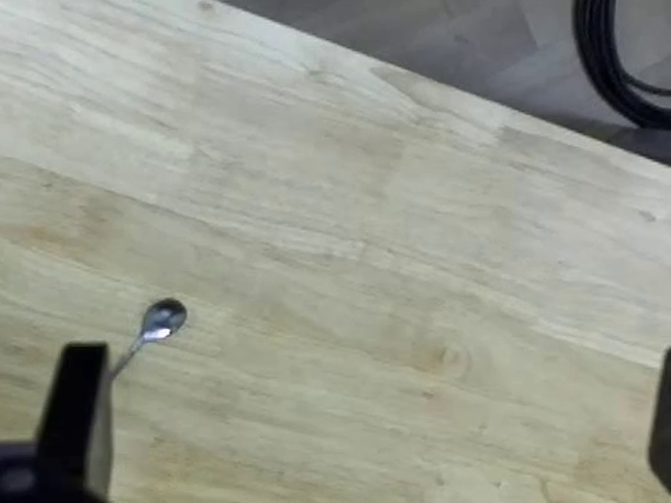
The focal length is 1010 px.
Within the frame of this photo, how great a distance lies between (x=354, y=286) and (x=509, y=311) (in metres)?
0.11

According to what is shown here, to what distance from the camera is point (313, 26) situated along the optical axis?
1486mm

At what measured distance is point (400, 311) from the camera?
71.0 centimetres

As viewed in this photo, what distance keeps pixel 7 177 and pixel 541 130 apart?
357 millimetres

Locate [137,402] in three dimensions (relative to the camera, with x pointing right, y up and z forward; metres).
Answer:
(-0.134, -0.103, 0.676)

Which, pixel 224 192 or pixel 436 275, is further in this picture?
pixel 436 275

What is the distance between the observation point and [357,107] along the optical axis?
2.225 ft

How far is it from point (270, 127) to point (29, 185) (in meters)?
0.16

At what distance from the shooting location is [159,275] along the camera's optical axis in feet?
2.18

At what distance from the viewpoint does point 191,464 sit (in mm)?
692

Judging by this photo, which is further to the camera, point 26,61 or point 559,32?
point 559,32

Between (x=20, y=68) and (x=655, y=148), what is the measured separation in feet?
3.48

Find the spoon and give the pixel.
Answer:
[154, 330]

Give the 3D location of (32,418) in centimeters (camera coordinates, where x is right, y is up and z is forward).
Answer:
(-20.3, -11.2, 66.1)

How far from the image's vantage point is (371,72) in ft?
2.22

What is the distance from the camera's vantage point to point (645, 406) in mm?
765

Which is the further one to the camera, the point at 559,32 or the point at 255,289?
the point at 559,32

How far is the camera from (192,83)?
65.0 cm
